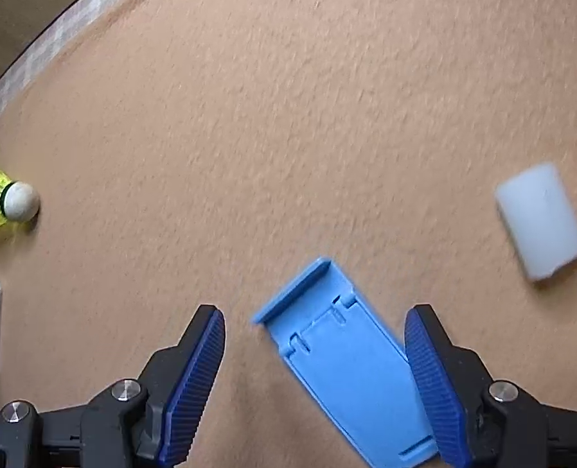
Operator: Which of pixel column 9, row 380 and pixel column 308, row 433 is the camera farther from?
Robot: pixel column 9, row 380
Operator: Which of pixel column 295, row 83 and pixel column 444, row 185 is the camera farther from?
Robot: pixel column 295, row 83
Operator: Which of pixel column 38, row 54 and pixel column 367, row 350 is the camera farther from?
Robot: pixel column 38, row 54
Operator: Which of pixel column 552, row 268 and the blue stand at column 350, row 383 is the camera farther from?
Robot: the blue stand at column 350, row 383
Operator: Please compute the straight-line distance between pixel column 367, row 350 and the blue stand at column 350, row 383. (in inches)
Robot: 0.5 inches
